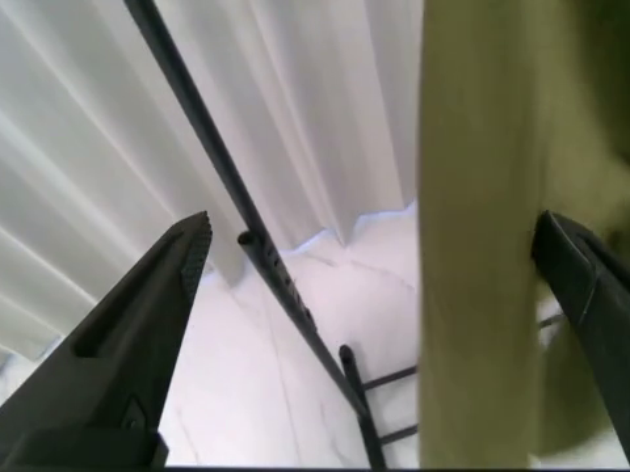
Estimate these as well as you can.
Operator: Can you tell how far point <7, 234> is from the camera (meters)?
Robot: about 1.063 meters
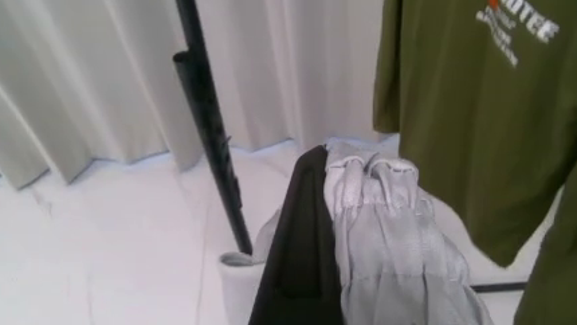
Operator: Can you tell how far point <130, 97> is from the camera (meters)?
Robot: about 1.251 meters
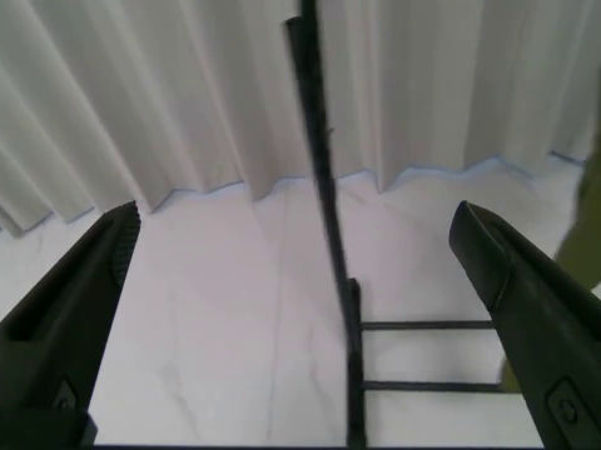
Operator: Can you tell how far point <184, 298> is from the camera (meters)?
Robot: about 1.086 meters
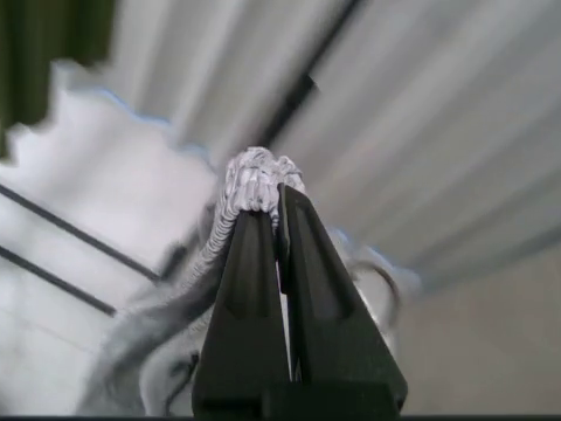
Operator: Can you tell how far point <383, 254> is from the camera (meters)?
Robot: about 1.557 meters
